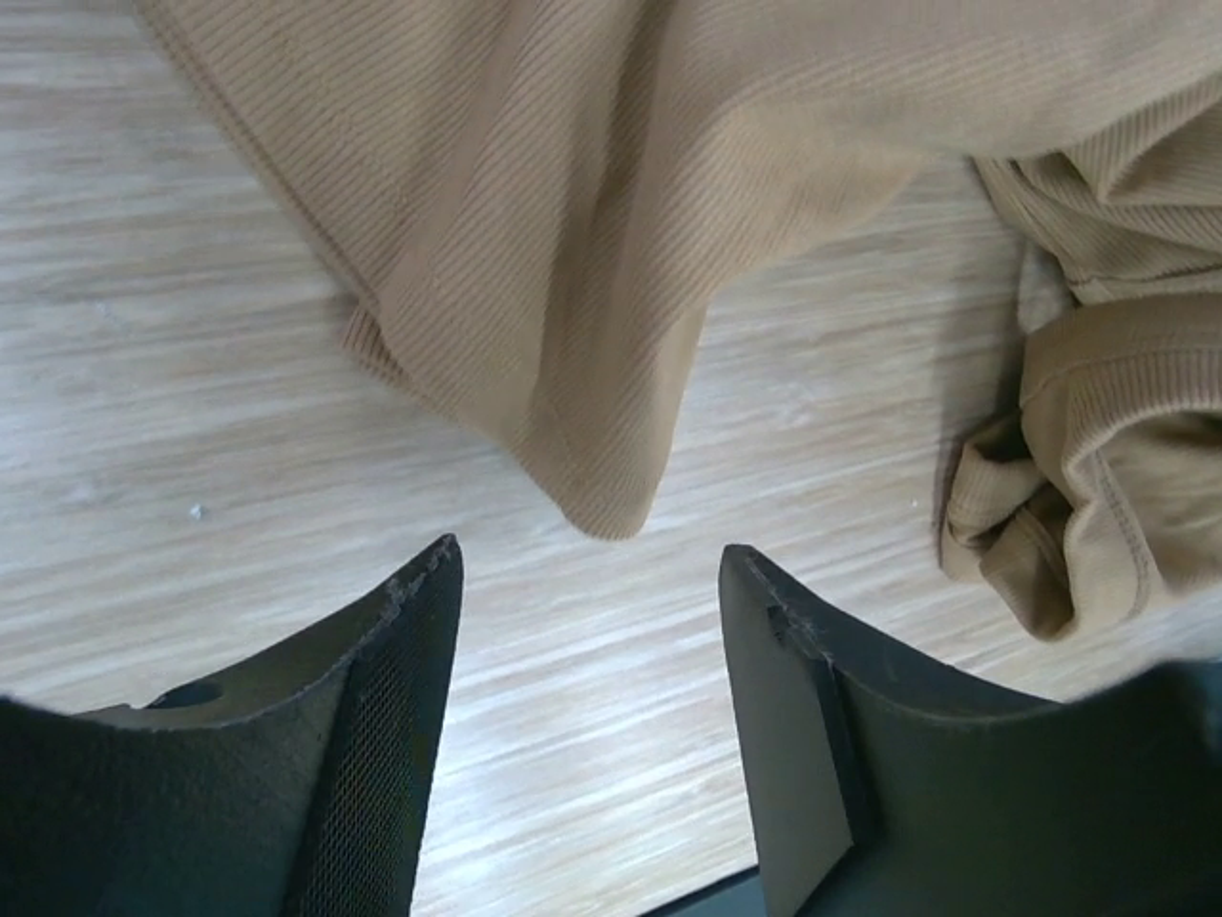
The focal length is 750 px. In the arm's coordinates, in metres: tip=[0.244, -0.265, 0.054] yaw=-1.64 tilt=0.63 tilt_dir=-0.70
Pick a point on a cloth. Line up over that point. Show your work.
Cloth: at (531, 182)
Going straight down, the gripper lands at: (556, 509)
Gap right in the image ≈ -0.003 m
Gap up in the image ≈ 0.069 m
Image right, in the arm's axes = (cos(yaw), sin(yaw)) = (cos(-1.64), sin(-1.64)) = (-0.069, -0.998)
Image up, in the arm's axes = (-sin(yaw), cos(yaw)) = (0.998, -0.069)
Move = gap right * image right + gap up * image up = -0.003 * (-0.069, -0.998) + 0.069 * (0.998, -0.069) = (0.069, -0.002) m
New position = tip + move = (0.244, -0.265) + (0.069, -0.002) = (0.313, -0.267) m
Distance to move = sqrt(0.069^2 + (-0.002)^2) = 0.069 m
Already lined up (within 0.02 m)? 0.069 >= 0.02, so no
